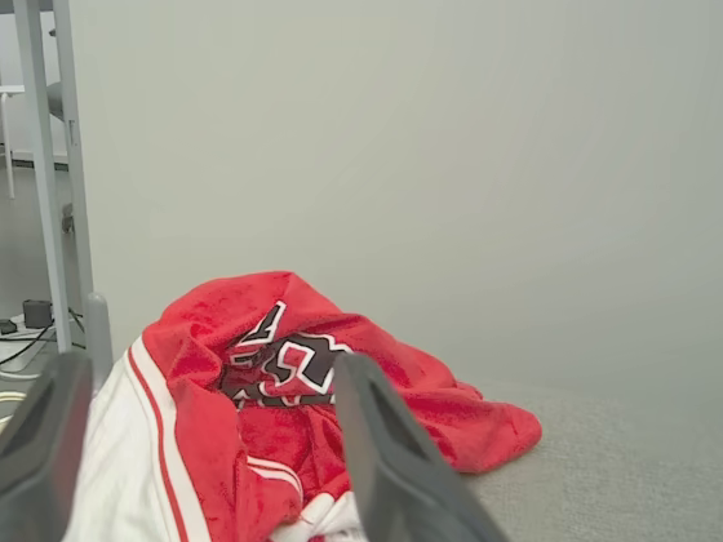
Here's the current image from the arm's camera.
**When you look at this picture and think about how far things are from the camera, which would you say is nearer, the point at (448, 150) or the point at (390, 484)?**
point at (390, 484)

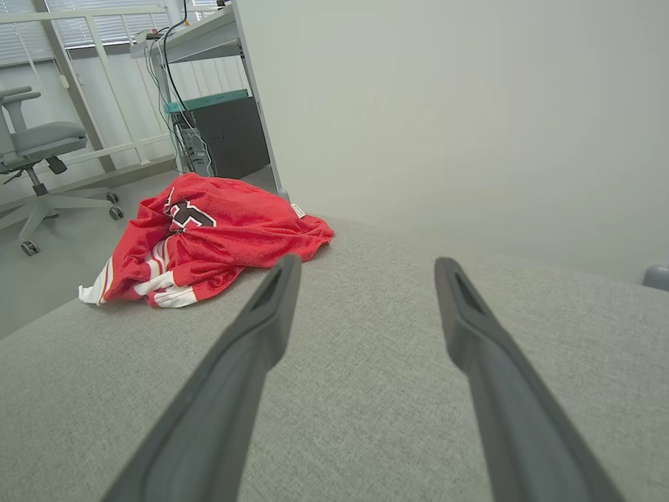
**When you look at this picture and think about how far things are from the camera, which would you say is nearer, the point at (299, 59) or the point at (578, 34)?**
point at (578, 34)

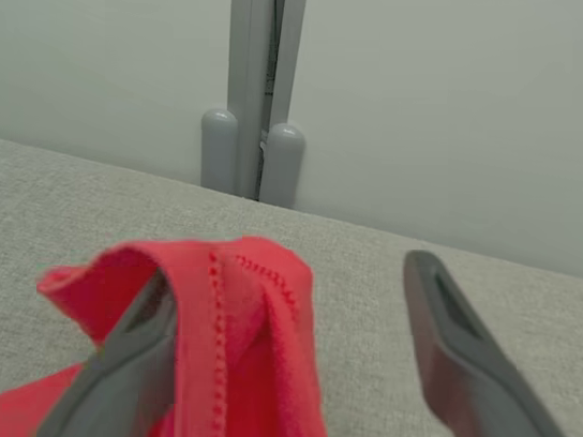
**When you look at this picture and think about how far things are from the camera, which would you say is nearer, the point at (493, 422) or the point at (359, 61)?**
point at (493, 422)

